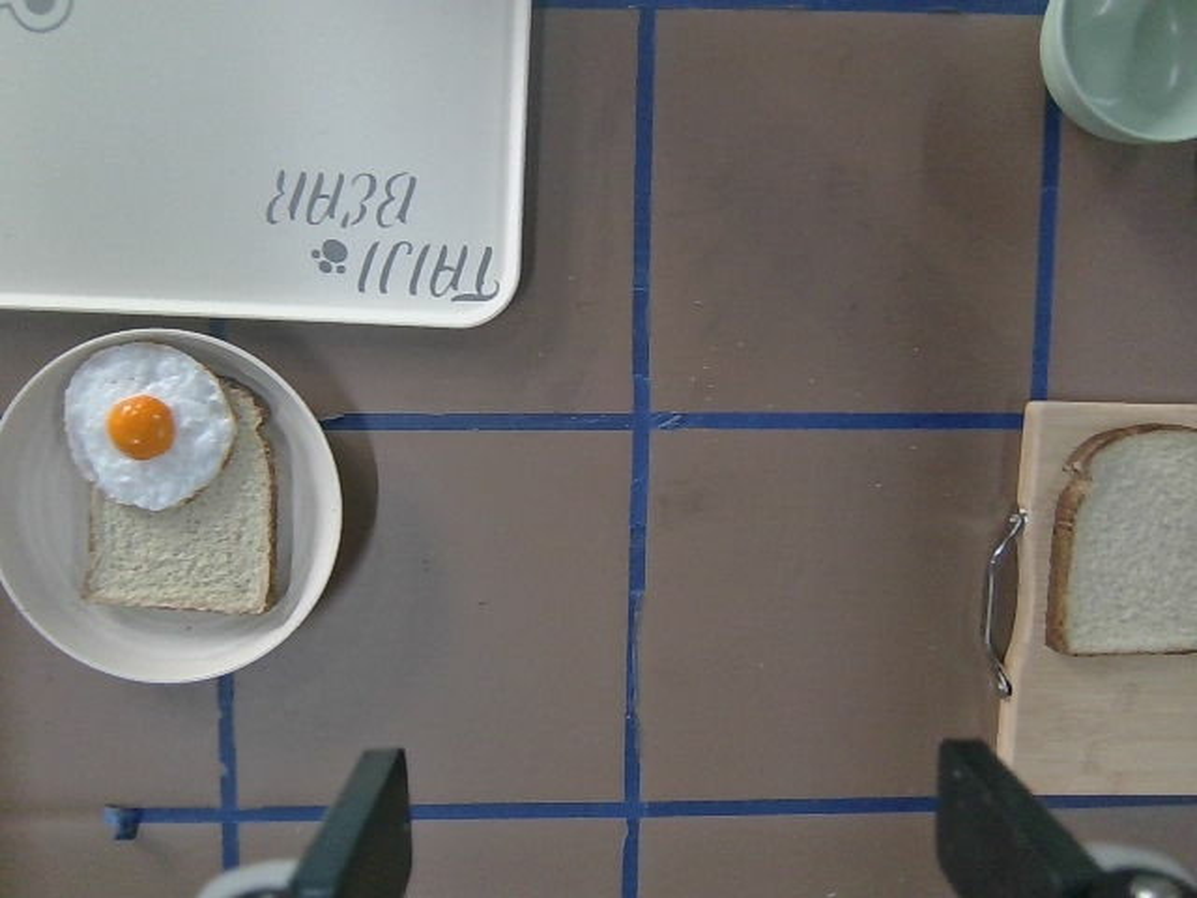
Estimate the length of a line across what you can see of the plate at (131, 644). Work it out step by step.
True size ≈ 19.0 cm
Opposite edges: (171, 330), (171, 681)
Size in pixels = 681 − 330 = 351 px
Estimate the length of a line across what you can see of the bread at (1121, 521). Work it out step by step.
True size ≈ 13.8 cm
Opposite edges: (1121, 429), (1121, 653)
Size in pixels = 653 − 429 = 224 px
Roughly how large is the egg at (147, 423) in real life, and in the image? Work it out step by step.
True size ≈ 8.7 cm
Opposite edges: (121, 345), (174, 503)
Size in pixels = √((174 − 121)² + (503 − 345)²) = 167 px
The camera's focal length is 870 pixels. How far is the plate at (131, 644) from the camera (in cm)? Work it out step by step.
Depth = focal length × true size ÷ size in pixels = 870 × 19.0 ÷ 351 = 47.1 cm
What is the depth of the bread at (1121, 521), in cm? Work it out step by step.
Depth = focal length × true size ÷ size in pixels = 870 × 13.8 ÷ 224 = 53.6 cm
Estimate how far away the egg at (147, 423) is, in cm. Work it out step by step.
Depth = focal length × true size ÷ size in pixels = 870 × 8.7 ÷ 167 = 45.3 cm
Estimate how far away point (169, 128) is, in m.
0.45
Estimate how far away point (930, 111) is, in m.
0.49
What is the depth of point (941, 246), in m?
0.50
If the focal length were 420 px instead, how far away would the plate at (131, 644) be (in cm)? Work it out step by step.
Depth = focal length × true size ÷ size in pixels = 420 × 19.0 ÷ 351 = 22.7 cm
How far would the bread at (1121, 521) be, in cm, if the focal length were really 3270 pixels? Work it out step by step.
Depth = focal length × true size ÷ size in pixels = 3270 × 13.8 ÷ 224 = 201.5 cm
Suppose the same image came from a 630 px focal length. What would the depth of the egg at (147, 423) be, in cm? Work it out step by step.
Depth = focal length × true size ÷ size in pixels = 630 × 8.7 ÷ 167 = 32.8 cm
